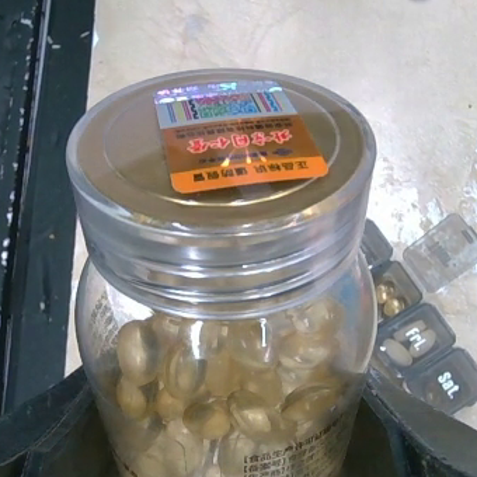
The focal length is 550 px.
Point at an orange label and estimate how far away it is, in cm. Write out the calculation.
Location: (223, 126)
Opposite edges: (163, 143), (306, 125)
Size in pixels = √((306 - 163)² + (143 - 125)²) = 144 px
Real size ≈ 1.8 cm
Depth = focal length · real size / size in pixels = 550 · 1.8 / 144 = 6.9 cm
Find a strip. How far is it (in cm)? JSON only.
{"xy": [425, 340], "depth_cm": 29.2}
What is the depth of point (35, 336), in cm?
32.9
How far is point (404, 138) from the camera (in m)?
0.345
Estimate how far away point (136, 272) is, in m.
0.066
